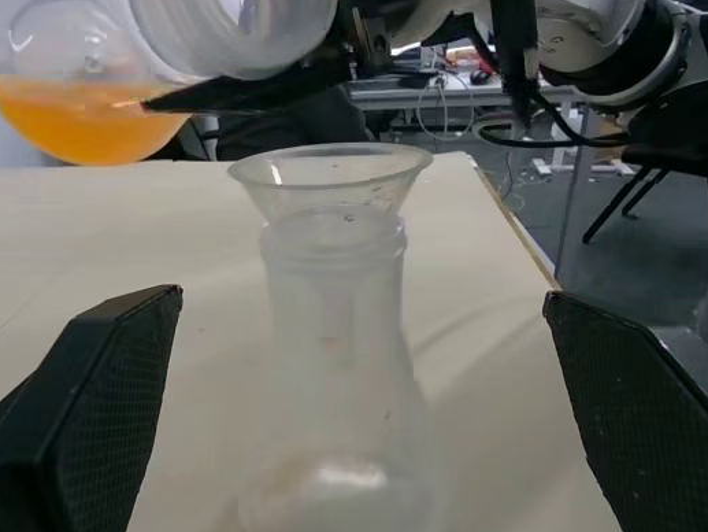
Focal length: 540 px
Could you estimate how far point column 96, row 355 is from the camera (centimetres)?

6.6

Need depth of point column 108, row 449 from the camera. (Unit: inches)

2.6

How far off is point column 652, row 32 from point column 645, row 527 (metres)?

0.292

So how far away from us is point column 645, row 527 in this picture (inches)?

2.9

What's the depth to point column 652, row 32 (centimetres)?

28.9

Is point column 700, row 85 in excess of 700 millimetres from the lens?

No.

